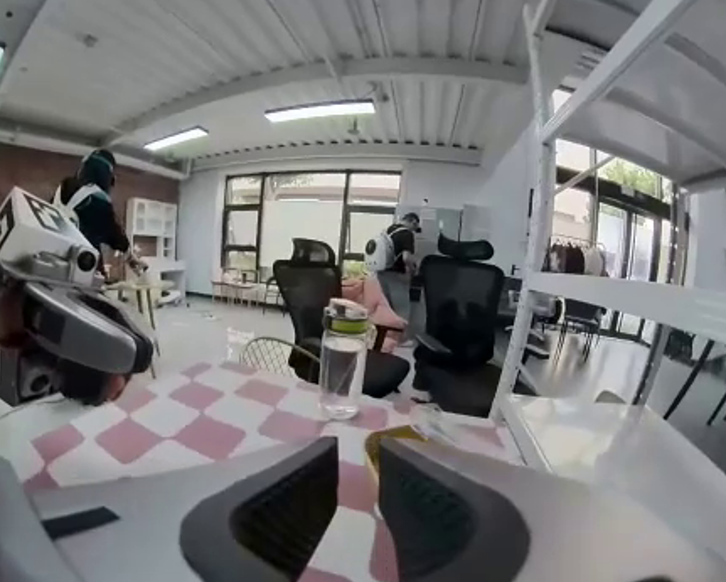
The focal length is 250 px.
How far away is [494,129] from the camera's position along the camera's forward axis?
2730mm

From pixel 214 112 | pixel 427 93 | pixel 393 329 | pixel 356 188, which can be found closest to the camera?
pixel 393 329

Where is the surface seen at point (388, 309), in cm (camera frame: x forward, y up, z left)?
(212.3, -15.4, -21.3)

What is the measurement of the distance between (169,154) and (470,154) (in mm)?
5502

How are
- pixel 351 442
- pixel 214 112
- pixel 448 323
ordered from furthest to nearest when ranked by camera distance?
pixel 214 112 → pixel 448 323 → pixel 351 442

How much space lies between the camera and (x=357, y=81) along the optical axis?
2299mm

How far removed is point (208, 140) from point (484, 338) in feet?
16.44

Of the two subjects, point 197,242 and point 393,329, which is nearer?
point 393,329

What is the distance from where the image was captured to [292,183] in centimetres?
441.9

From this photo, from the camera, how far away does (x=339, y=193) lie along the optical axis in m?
4.28

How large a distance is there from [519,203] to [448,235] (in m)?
1.30

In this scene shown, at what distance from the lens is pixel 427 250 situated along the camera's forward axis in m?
3.17

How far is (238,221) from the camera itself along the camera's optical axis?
4.71 m

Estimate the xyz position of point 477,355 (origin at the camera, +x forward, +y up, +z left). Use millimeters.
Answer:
(1333, -349, -643)

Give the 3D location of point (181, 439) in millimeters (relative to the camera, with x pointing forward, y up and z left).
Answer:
(247, -185, 230)

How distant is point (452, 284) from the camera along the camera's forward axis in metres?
1.36

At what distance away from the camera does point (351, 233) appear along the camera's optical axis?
431.0cm

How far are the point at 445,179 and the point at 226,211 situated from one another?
4142 millimetres

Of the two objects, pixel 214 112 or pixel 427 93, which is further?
pixel 214 112

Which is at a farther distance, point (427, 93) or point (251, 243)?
point (251, 243)

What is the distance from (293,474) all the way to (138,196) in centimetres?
610.3

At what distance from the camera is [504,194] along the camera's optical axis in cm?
349.3

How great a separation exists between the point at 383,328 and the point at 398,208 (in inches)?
109.56
